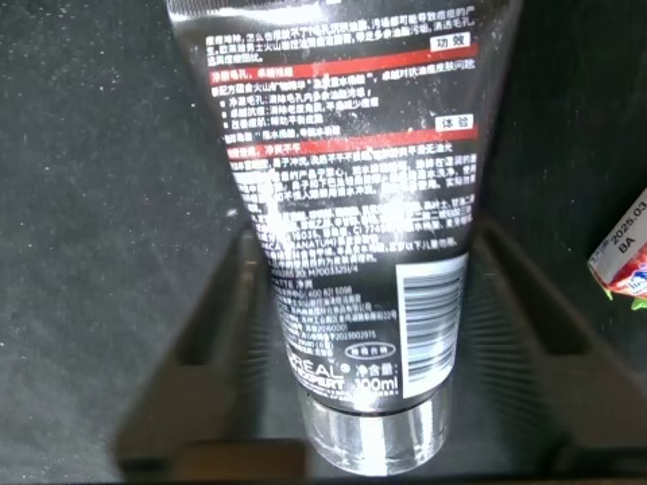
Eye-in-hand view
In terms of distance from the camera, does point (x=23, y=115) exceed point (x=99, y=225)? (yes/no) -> No
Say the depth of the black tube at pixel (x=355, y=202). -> Roughly 0.089 m
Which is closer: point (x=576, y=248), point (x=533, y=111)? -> Point (x=533, y=111)
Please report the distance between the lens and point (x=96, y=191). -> Roughly 0.131 m
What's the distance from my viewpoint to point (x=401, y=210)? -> Roughly 0.090 m
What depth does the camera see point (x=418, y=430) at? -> Roughly 0.116 m
